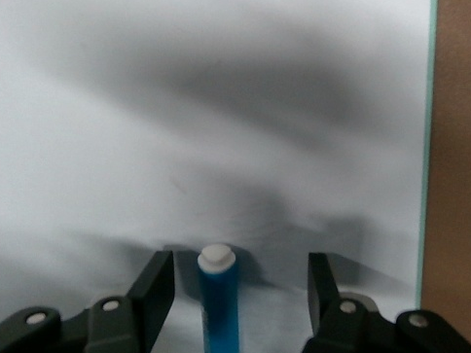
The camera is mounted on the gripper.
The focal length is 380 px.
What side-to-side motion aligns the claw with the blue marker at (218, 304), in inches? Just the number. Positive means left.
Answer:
0.4
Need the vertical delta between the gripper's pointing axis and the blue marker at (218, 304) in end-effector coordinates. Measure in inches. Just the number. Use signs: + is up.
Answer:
-0.3
